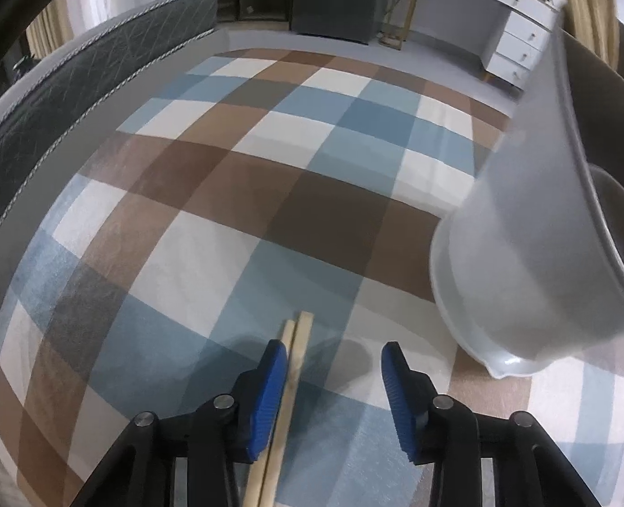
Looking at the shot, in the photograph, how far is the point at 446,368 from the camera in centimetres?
12.3

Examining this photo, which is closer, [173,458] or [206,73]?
[173,458]

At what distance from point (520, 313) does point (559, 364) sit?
112 millimetres

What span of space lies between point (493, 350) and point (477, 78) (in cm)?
180.4

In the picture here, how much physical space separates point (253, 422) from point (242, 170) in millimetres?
163

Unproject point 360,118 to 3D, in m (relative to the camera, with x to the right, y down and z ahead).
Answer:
(0.041, -0.122, 0.226)

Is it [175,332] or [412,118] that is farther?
[412,118]

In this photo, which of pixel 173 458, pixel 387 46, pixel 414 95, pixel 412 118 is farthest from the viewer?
pixel 387 46

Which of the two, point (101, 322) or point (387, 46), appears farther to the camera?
point (387, 46)

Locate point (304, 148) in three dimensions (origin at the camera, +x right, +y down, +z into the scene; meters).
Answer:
(-0.007, -0.079, 0.200)

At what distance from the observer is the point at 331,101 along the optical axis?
24.0cm

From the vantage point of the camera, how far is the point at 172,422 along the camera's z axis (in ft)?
0.226

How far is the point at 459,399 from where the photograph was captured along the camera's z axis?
0.115 meters

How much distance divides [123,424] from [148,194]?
6.00 inches

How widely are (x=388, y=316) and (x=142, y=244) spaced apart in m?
0.155

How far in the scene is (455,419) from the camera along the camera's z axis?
6.1 centimetres

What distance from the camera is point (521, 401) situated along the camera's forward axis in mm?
111

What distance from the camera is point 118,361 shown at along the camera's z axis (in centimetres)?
11.8

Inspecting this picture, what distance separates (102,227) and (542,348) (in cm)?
26.9

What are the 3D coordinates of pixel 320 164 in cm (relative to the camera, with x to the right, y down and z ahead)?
(0.5, -6.4, 19.1)

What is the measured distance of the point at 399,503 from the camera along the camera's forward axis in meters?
0.088

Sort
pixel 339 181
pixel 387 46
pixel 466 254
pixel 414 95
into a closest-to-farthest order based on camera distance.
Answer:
1. pixel 466 254
2. pixel 339 181
3. pixel 414 95
4. pixel 387 46

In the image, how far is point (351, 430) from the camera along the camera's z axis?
10.9 cm
